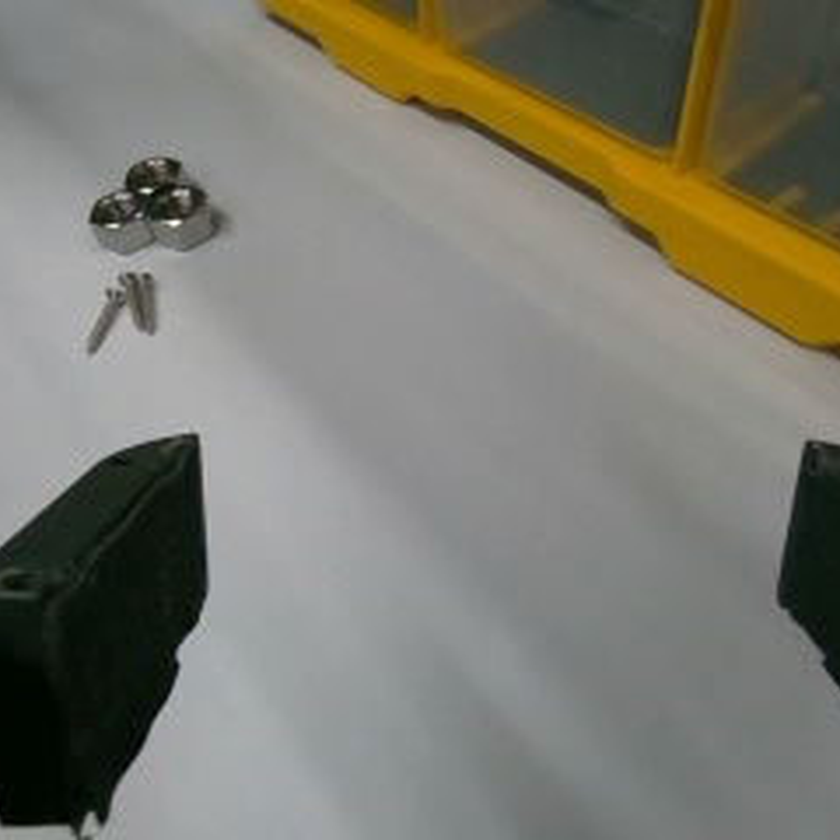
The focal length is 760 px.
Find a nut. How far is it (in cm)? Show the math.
Position in the image: (180, 215)
Endpoints: (170, 191), (192, 246)
Size in the image = sqrt((192 - 170)^2 + (246 - 191)^2) = 59 px
Actual size: about 2.2 cm
Depth = focal length * actual size / size in the image = 760 * 2.2 / 59 = 28.3 cm
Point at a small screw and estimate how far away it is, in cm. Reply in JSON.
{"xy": [113, 292], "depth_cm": 25.7}
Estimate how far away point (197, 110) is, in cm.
33.1
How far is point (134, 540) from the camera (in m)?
0.076
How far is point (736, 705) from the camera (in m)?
0.158
